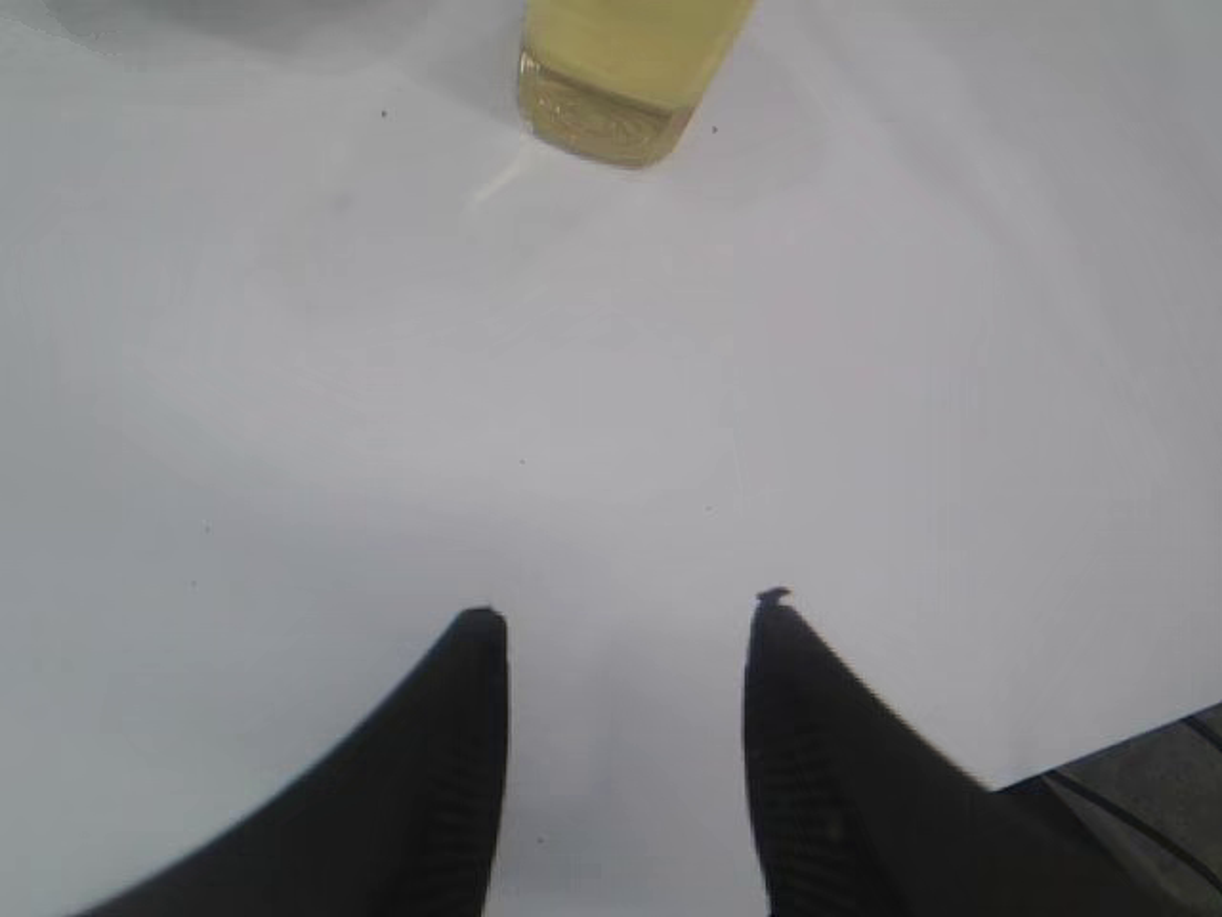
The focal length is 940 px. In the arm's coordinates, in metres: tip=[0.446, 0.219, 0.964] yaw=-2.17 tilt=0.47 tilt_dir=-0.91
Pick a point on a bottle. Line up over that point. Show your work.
Bottle: at (617, 71)
Where the gripper would land: (528, 567)
Offset right in the picture ≈ 0.021 m
Offset up in the picture ≈ 0.147 m
Picture right, in the arm's axes = (cos(yaw), sin(yaw)) = (cos(-2.17), sin(-2.17)) = (-0.564, -0.826)
Picture up, in the arm's axes = (-sin(yaw), cos(yaw)) = (0.826, -0.564)
Move = offset right × picture right + offset up × picture up = 0.021 × (-0.564, -0.826) + 0.147 × (0.826, -0.564) = (0.110, -0.100) m
Target = tip + move = (0.446, 0.219) + (0.110, -0.100) = (0.556, 0.119) m
Distance to move = √(0.110² + (-0.100)²) = 0.149 m
Lined up before moving (within 0.02 m)? 0.149 ≥ 0.02, so no
